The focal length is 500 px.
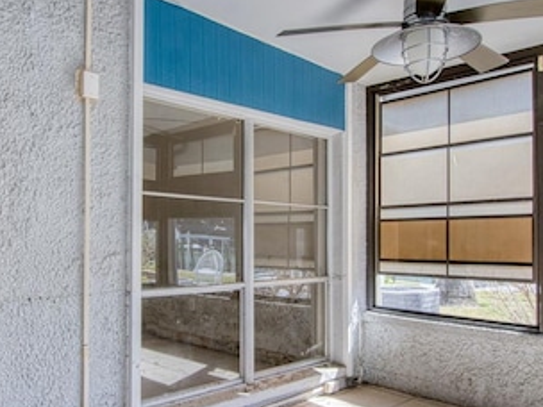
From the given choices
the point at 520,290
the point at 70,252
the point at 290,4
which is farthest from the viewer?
the point at 520,290

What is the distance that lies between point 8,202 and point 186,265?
1.26 m

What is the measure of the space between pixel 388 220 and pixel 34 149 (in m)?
3.11

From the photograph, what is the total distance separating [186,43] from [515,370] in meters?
3.20

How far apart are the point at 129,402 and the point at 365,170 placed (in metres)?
2.86

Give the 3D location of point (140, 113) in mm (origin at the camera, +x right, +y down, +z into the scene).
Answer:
(-771, -522, 2859)

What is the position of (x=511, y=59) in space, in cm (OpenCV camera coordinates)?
(177, -107, 391)

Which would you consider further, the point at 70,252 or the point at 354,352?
the point at 354,352

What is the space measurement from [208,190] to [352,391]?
2136 mm

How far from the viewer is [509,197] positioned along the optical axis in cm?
390

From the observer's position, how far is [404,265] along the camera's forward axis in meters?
4.45

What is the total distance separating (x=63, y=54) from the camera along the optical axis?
8.38 ft

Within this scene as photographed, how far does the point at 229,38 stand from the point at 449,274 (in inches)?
99.5

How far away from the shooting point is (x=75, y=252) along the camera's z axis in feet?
8.38

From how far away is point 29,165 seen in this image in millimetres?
2399

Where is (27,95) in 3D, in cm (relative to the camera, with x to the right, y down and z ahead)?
(-122, -54, 241)

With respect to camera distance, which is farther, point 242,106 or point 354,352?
point 354,352

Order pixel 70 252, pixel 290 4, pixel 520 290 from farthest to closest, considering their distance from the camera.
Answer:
pixel 520 290 → pixel 290 4 → pixel 70 252

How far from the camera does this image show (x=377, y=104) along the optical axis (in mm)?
4648

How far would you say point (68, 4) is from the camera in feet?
8.51

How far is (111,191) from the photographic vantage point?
274 cm

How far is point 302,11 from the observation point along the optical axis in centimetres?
324

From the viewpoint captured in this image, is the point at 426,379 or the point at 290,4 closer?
the point at 290,4
